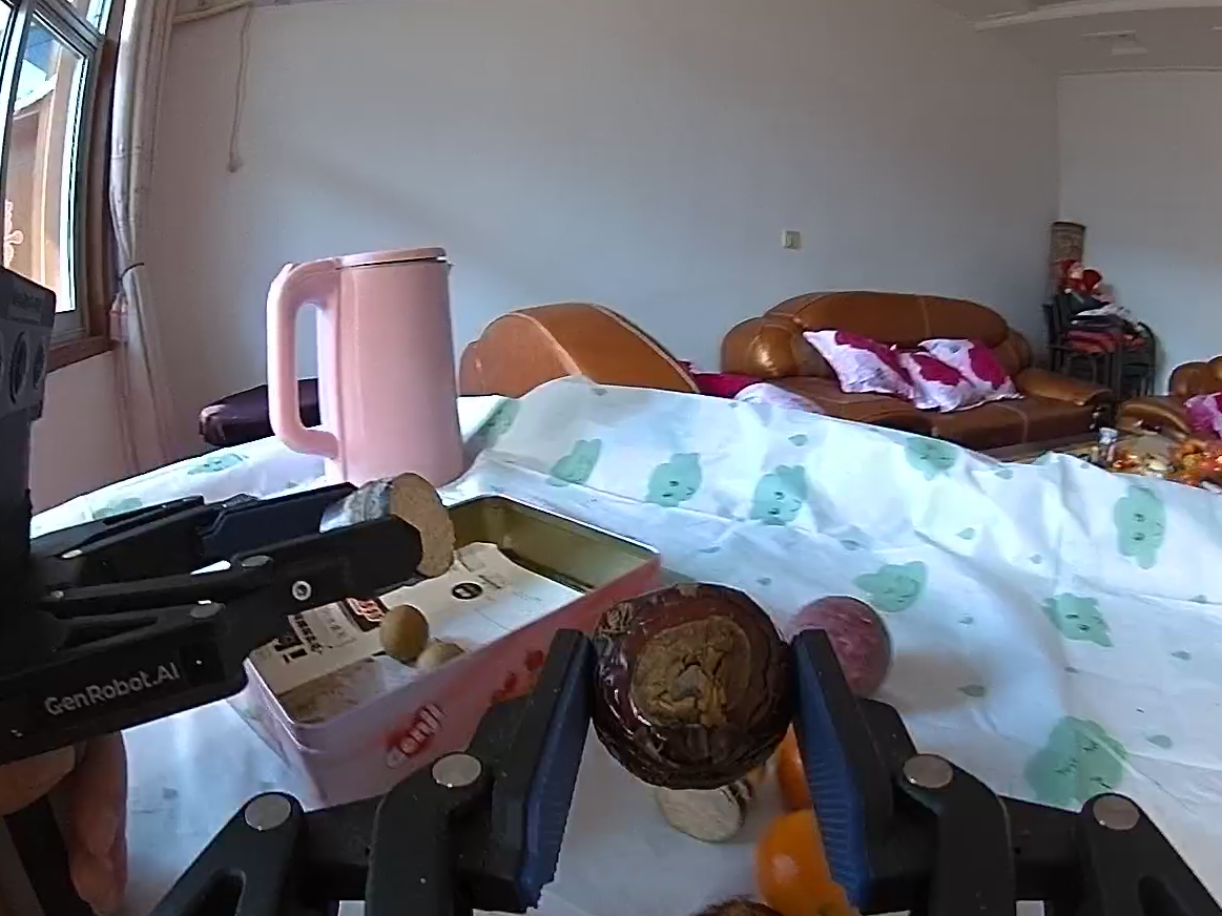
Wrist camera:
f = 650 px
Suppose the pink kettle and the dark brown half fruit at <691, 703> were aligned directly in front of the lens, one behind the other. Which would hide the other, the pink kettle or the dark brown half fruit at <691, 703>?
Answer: the dark brown half fruit
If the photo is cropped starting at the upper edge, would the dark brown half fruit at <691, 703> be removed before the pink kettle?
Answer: no
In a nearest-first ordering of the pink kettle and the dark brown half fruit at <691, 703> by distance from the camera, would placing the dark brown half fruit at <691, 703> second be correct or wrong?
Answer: wrong
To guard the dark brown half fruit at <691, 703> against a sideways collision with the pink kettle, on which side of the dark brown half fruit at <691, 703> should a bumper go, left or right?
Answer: left
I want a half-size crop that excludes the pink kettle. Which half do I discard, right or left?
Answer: left
